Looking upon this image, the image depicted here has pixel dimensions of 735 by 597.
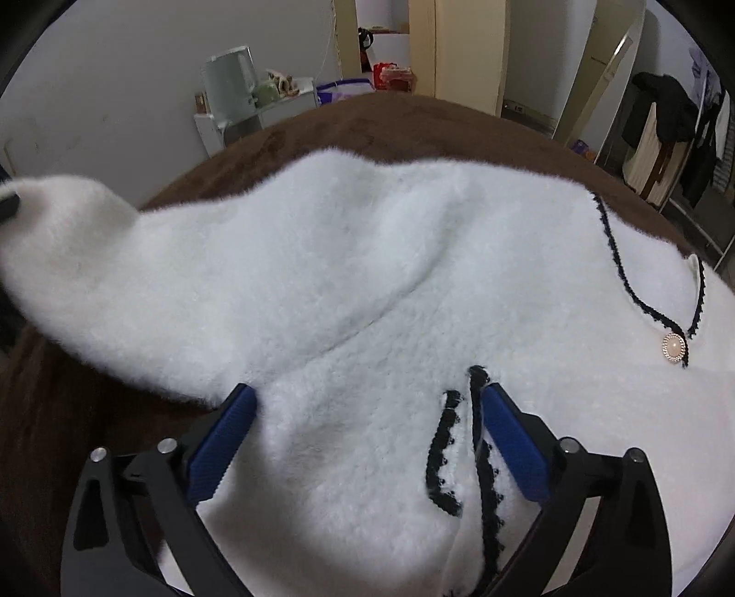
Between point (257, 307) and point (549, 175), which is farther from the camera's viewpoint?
point (549, 175)

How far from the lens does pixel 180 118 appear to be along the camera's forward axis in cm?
70.3

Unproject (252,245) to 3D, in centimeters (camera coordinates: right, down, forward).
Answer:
(-6.1, -3.3, 14.0)

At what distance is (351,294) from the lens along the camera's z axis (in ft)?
0.40

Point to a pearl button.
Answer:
[674,348]

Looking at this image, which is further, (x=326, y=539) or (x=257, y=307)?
(x=257, y=307)

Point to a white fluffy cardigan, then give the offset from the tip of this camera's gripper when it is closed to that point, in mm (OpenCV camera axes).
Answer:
[368,285], offset (0, -46, -5)

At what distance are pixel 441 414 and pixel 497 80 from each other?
162.9 centimetres

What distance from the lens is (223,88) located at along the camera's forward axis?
0.59m

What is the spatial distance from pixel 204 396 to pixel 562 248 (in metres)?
0.20

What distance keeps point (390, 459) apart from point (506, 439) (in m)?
0.04

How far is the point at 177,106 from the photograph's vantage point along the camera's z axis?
26.01 inches

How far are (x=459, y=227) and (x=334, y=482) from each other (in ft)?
0.44

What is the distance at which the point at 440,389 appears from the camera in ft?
0.35

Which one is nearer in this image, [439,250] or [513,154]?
[439,250]

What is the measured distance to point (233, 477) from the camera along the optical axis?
0.09 metres

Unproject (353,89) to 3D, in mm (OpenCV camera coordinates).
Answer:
(-59, -979, 996)

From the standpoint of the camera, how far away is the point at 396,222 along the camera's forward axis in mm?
144

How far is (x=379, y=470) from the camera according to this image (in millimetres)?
92
